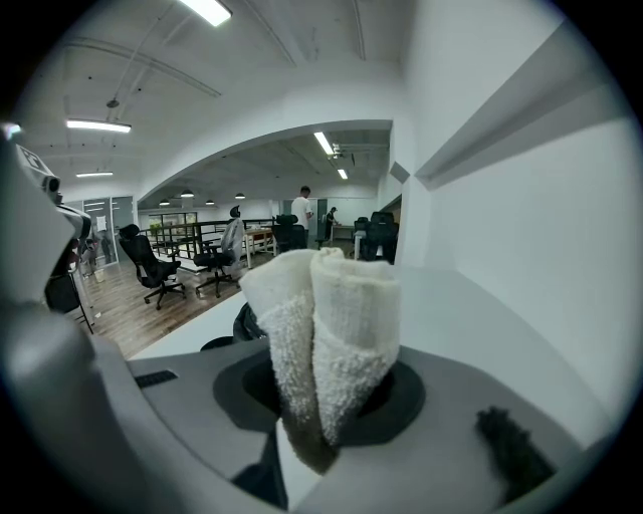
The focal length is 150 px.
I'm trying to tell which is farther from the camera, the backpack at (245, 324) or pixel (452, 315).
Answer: pixel (452, 315)
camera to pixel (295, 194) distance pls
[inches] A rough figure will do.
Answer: roughly 194 in
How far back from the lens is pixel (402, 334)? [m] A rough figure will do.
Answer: roughly 0.31 m
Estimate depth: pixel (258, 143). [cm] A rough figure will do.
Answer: roughly 179 cm
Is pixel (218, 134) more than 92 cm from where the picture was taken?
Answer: yep
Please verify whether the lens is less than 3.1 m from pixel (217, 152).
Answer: yep
